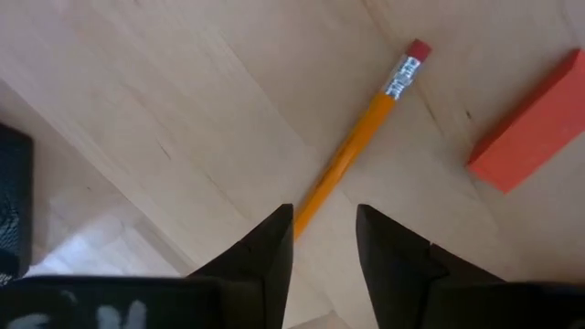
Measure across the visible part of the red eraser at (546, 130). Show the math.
Physical size ≈ 2.0 cm
Endpoints: (521, 105), (562, 147)
Apparent size = √((562 − 521)² + (147 − 105)²) = 59 px
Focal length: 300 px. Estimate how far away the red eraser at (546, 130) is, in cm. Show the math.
Depth = focal length × physical size ÷ apparent size = 300 × 2.0 ÷ 59 = 10.2 cm
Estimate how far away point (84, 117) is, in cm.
13.2
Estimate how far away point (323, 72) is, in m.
0.108
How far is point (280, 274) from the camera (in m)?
0.074
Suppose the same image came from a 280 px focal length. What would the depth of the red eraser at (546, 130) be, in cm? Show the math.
Depth = focal length × physical size ÷ apparent size = 280 × 2.0 ÷ 59 = 9.5 cm
